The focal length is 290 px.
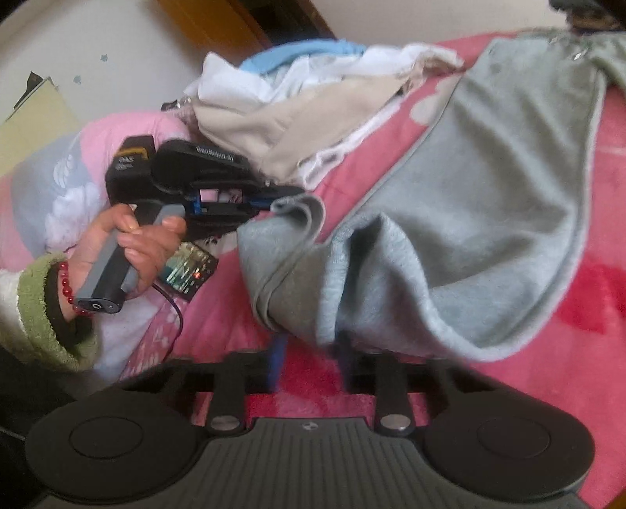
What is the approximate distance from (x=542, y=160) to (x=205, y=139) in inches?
19.15

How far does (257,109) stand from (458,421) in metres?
0.457

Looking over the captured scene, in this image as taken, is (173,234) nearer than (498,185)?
No

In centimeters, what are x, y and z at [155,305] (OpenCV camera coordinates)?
(-21.9, 5.7, 36.8)

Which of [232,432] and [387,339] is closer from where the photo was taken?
[232,432]

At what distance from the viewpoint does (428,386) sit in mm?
76

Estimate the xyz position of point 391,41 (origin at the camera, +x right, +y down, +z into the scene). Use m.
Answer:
(0.519, -1.428, 1.402)

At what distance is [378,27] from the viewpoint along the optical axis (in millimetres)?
1369

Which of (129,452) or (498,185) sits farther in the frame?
(498,185)

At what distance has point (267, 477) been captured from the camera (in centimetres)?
4.0

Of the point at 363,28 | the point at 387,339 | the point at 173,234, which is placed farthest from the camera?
the point at 363,28

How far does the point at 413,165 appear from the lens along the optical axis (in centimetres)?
24.5

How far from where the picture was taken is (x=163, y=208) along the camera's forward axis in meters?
0.225

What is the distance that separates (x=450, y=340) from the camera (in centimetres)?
10.8

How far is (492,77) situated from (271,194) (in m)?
0.347

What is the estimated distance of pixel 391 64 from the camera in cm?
39.8

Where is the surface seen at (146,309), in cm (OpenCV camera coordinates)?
(-22.8, 6.2, 35.7)

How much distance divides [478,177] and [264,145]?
32.1cm

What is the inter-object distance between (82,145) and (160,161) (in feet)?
0.950

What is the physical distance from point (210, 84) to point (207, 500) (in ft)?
1.602

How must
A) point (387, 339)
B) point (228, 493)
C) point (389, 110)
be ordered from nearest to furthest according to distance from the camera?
point (228, 493) < point (387, 339) < point (389, 110)

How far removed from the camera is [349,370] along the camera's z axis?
3.52 inches

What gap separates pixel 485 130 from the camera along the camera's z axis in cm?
21.8
